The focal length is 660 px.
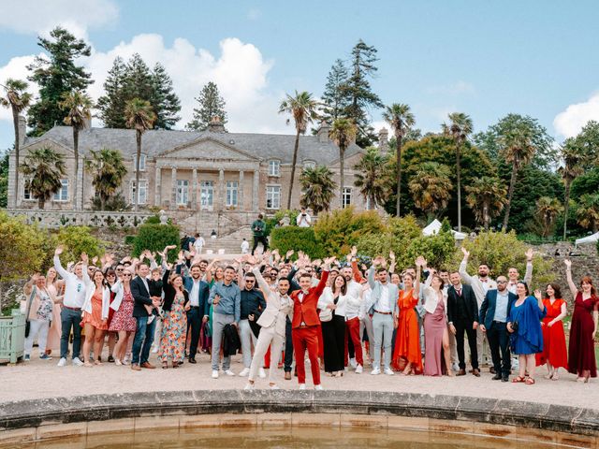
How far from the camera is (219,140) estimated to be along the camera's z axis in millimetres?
55969

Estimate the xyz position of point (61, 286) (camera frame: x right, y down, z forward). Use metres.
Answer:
(-4.37, 1.14, 12.19)

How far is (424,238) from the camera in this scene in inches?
910

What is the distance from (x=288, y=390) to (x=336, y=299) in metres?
3.49

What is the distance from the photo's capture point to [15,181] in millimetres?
52406

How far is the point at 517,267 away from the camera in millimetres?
24219

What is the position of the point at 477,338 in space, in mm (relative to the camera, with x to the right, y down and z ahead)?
(3267, 2084, 12164)

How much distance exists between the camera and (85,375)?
32.5 feet

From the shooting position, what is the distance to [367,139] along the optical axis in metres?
68.7

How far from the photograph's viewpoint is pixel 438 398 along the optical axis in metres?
7.52

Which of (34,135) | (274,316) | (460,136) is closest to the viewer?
(274,316)

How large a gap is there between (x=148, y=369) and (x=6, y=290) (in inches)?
747

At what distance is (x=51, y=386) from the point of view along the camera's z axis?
29.4 ft

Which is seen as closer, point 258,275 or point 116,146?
point 258,275

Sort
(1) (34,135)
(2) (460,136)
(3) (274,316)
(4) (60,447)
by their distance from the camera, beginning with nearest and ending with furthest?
1. (4) (60,447)
2. (3) (274,316)
3. (2) (460,136)
4. (1) (34,135)

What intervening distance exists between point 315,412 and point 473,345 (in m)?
4.48

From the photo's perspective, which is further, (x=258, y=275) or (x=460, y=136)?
(x=460, y=136)

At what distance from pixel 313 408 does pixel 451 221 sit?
156 feet

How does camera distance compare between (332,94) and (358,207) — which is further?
(332,94)

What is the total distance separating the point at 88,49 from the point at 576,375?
6577 cm

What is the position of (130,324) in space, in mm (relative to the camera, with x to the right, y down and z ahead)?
(-2810, 1658, 11039)

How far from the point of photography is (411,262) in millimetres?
23406

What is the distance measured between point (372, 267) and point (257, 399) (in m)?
4.04
